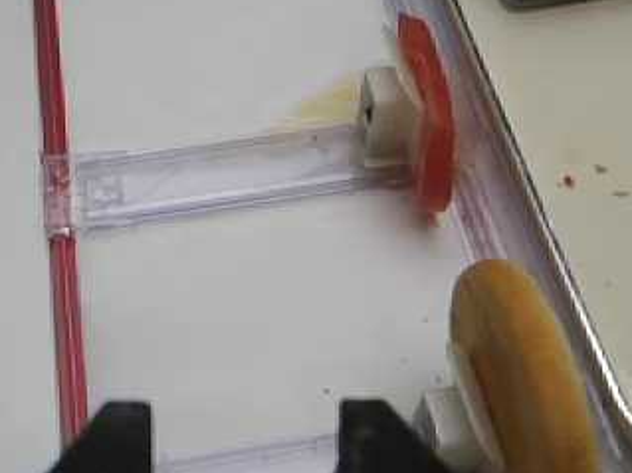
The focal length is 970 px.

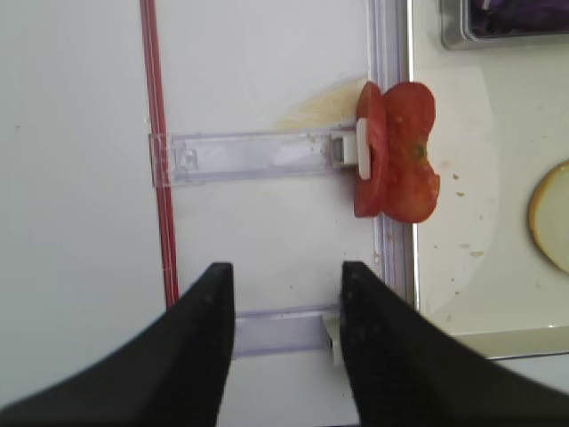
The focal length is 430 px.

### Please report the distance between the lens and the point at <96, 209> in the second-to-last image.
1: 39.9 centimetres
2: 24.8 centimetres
1

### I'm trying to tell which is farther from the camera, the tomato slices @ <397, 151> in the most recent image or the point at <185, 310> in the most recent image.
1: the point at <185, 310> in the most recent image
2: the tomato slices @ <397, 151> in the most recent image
2

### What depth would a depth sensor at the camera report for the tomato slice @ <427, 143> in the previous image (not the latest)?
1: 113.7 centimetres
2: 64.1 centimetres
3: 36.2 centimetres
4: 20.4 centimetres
3

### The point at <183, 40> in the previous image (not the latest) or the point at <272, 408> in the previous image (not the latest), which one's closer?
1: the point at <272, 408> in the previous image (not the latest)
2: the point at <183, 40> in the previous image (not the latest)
1

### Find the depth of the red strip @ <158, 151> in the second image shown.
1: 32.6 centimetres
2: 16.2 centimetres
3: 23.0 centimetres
1

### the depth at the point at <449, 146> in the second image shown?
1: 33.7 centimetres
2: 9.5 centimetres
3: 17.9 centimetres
1

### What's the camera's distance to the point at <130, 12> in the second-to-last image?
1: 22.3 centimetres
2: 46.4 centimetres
2

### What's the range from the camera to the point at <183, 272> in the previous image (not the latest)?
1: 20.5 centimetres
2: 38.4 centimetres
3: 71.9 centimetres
2

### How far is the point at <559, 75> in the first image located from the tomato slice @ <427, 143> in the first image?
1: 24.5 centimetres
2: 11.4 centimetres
2

